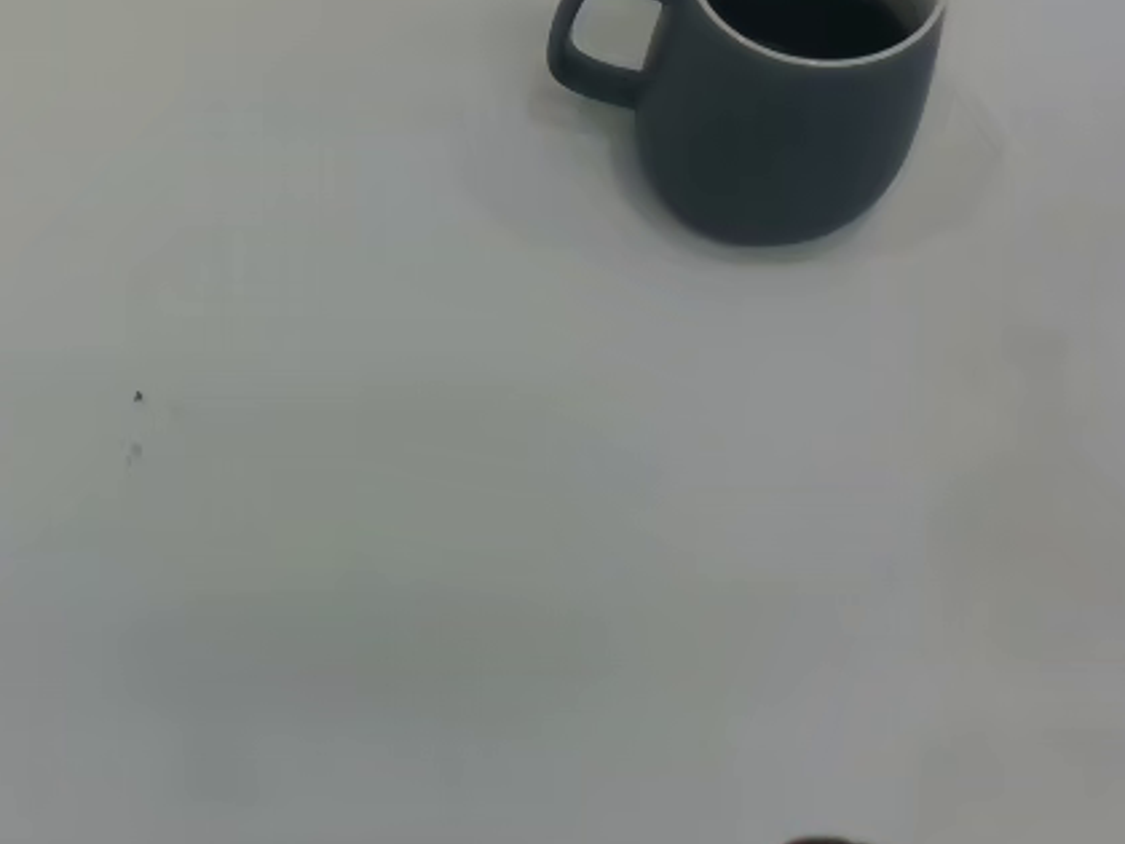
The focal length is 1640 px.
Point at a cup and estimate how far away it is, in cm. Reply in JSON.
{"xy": [775, 95], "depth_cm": 50.8}
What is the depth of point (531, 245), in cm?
57.4
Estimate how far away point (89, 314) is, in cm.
56.2
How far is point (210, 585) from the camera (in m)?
0.514
